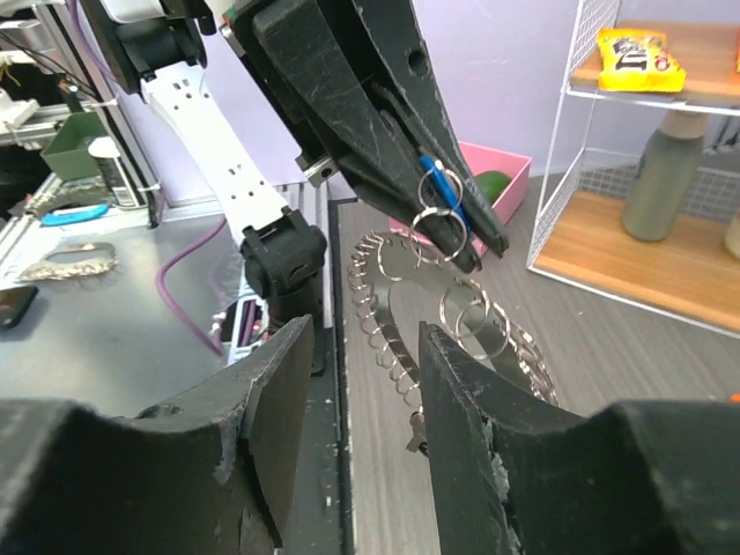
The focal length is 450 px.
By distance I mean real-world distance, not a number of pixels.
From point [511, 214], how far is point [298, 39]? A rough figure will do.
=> About 572 millimeters.
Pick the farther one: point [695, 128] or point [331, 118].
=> Point [695, 128].
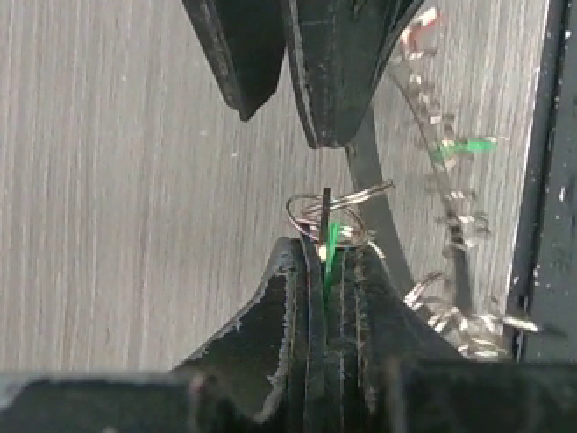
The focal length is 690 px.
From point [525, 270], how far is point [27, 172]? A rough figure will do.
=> About 320 millimeters.
